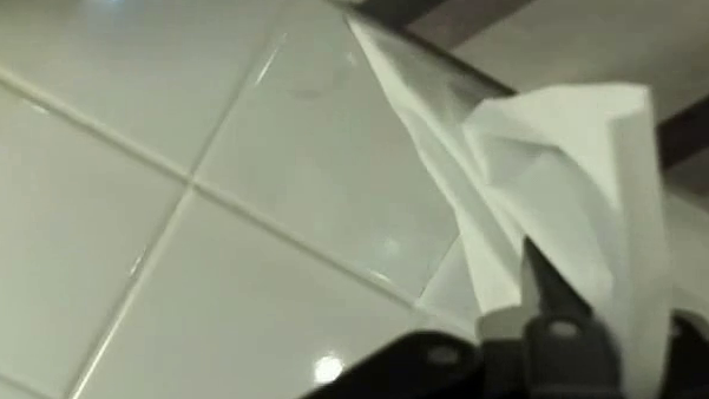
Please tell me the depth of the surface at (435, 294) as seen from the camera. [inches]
14.1
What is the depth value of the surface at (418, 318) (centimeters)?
36.1
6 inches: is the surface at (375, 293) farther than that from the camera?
yep
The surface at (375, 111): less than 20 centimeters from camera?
nope
